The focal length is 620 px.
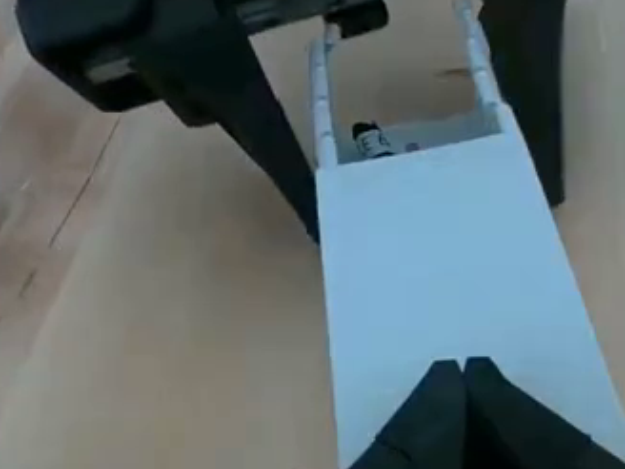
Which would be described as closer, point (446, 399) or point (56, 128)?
point (446, 399)

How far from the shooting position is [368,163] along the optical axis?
141 mm

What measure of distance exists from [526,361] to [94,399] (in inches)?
5.48

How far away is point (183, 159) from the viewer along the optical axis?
0.808 feet

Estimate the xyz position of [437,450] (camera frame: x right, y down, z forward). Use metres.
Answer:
(0.014, 0.025, 0.069)

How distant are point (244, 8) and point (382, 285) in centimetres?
9.8

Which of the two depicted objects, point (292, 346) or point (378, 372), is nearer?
point (378, 372)

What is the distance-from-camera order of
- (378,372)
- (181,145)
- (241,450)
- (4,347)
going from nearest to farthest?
1. (378,372)
2. (241,450)
3. (4,347)
4. (181,145)

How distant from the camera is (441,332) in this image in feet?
0.36

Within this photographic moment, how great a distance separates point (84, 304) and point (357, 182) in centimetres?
12.0

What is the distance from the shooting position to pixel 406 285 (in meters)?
0.12

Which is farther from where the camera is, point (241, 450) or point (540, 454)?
point (241, 450)

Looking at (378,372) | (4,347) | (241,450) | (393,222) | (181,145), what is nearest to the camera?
(378,372)

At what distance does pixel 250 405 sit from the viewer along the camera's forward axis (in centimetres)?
18.1

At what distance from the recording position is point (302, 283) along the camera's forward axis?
202 mm

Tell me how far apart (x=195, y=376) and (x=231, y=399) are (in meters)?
0.01

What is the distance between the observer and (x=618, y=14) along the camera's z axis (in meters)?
0.25

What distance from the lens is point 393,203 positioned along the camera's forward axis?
0.13 meters

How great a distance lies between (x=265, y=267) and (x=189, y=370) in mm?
41

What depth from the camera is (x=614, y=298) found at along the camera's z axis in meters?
0.17

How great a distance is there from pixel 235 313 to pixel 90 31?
0.290 feet

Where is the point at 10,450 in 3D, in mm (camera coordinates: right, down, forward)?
(-88, 64, 191)

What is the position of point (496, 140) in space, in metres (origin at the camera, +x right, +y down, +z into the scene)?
(0.042, -0.022, 0.138)
